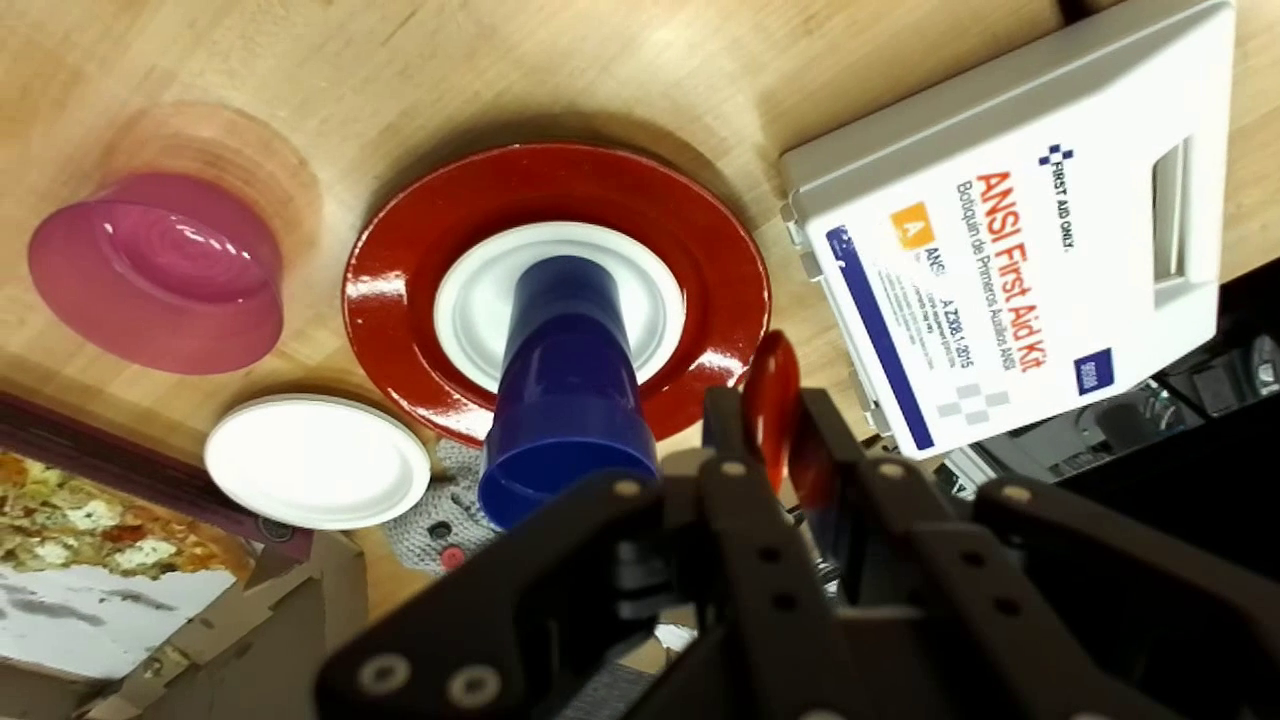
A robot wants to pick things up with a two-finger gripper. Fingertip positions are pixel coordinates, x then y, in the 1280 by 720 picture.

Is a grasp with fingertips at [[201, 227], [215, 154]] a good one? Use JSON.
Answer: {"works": true}

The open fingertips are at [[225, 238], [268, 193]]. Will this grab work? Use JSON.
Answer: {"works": true}

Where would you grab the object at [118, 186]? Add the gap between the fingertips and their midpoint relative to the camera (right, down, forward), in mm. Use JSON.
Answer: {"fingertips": [[168, 222], [202, 155]], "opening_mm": 49, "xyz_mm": [-230, -86, 371]}

